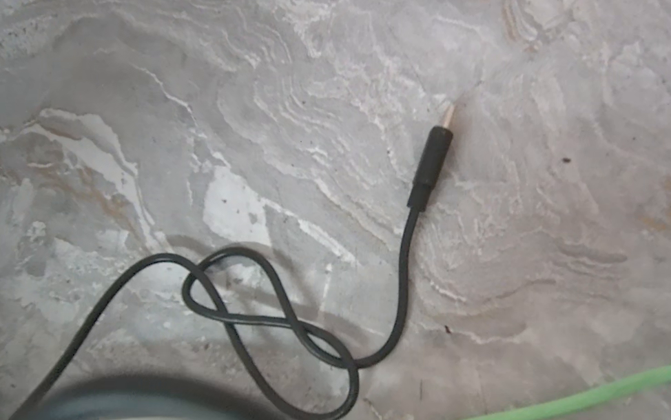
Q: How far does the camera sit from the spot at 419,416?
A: Maybe 12.6 cm.
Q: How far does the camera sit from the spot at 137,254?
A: Maybe 17.6 cm.
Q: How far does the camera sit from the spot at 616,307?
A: Maybe 11.3 cm.
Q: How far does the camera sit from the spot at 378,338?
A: Maybe 13.6 cm.
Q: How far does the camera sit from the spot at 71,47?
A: Maybe 21.2 cm.
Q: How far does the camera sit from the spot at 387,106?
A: Maybe 15.2 cm.
